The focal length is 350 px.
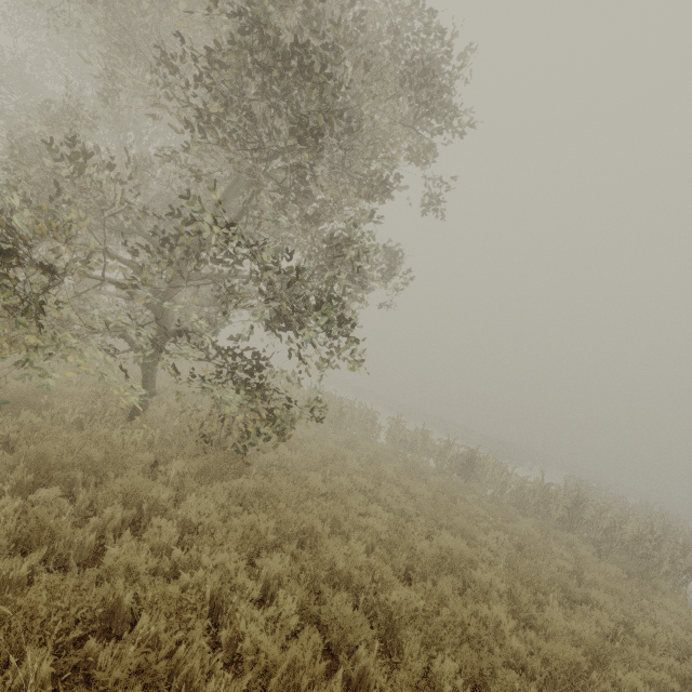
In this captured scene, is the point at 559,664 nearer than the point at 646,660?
Yes

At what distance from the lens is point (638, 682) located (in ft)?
15.6

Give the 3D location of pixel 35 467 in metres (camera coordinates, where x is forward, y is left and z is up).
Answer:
(4.87, 4.37, -1.71)

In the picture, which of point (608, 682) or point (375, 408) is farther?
point (375, 408)

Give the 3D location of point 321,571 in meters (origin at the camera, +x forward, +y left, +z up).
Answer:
(4.86, 0.34, -3.17)

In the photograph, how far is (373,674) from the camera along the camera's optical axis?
373 centimetres

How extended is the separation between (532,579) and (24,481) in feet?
30.7

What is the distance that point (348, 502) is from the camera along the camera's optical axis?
7488 millimetres

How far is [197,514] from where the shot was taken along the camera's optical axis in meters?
5.35

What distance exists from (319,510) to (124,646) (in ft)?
14.0

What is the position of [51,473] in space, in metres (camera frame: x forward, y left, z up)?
(4.79, 4.08, -1.76)

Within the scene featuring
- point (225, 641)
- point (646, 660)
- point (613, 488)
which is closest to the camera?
point (225, 641)

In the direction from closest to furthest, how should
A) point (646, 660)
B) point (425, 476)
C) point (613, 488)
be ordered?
1. point (646, 660)
2. point (425, 476)
3. point (613, 488)

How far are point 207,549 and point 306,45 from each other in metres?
6.13

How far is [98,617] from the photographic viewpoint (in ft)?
10.7

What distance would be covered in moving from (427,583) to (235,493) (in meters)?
3.56

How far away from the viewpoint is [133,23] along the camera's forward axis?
253 inches

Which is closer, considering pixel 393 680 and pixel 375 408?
pixel 393 680

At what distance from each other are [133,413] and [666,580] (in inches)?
634

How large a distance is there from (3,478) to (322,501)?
534cm

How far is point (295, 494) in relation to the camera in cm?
673
